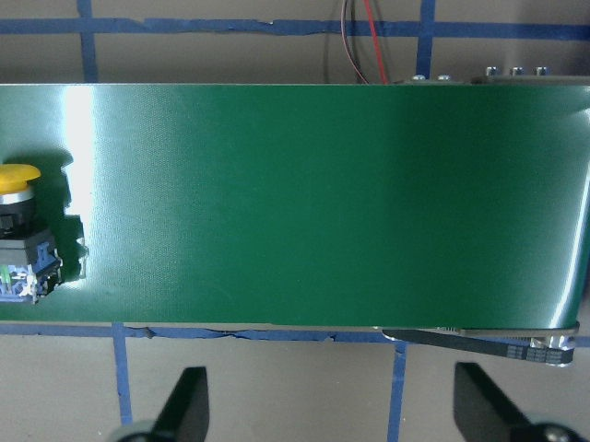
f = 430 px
For pointing at the yellow button, the required shift in the wrist image is up.
Depth-wise, along the approach, the yellow button lies in front of the fingers by 0.093 m.
The off-center distance of the yellow button from the gripper centerline is 0.174 m to the left.
